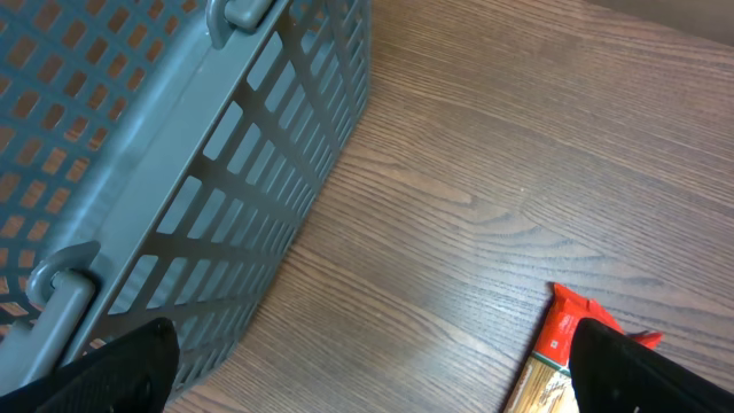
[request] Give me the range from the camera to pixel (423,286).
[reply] 14.4 inches
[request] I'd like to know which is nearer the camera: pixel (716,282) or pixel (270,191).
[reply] pixel (270,191)
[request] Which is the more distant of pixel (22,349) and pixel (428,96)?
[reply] pixel (428,96)
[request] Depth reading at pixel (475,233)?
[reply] 14.6 inches
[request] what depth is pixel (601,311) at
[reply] 13.2 inches
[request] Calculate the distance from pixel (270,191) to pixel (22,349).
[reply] 5.9 inches
